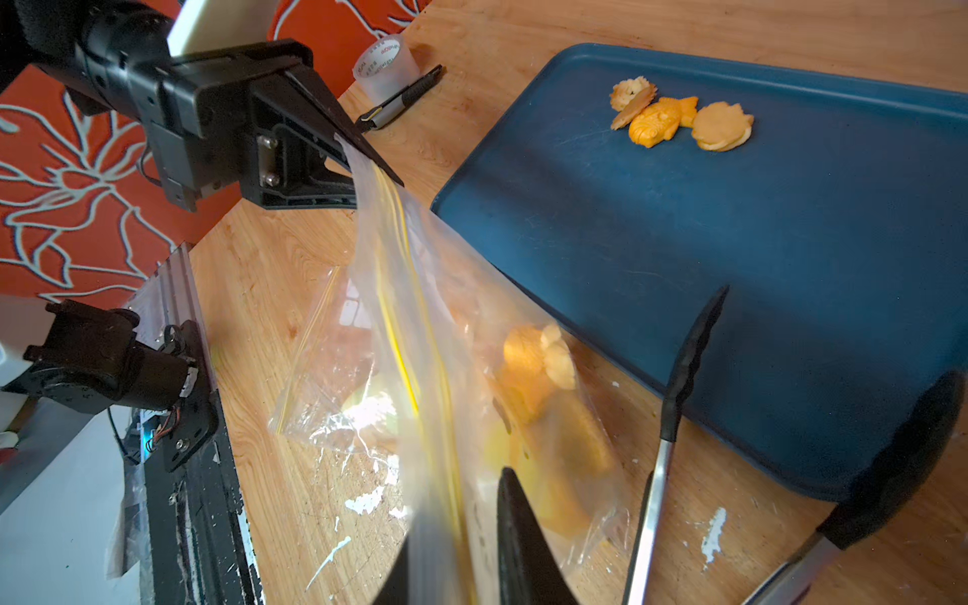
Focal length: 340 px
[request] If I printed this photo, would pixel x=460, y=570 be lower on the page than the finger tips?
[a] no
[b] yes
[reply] b
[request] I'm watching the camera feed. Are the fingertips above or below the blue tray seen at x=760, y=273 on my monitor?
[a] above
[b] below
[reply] b
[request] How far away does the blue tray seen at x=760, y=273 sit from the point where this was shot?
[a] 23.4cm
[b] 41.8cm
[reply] a
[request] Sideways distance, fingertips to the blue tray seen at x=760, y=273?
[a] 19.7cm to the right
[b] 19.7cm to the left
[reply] a
